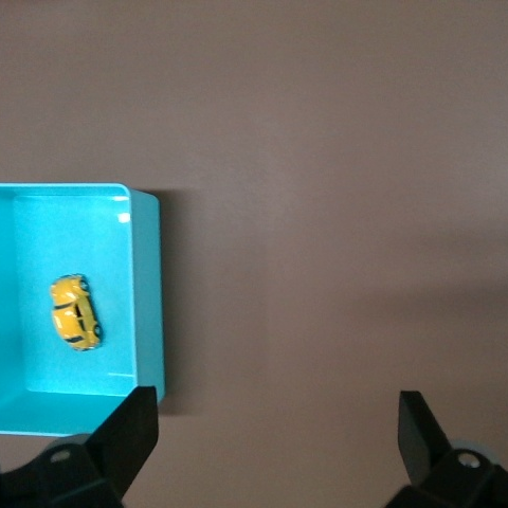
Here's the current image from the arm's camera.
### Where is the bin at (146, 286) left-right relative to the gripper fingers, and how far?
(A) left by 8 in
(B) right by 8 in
(A) left by 8 in

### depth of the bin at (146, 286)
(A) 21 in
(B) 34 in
(A) 21 in

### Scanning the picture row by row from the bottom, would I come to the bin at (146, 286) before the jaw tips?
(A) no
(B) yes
(A) no

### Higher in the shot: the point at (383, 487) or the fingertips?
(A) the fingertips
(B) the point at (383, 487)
(A) the fingertips

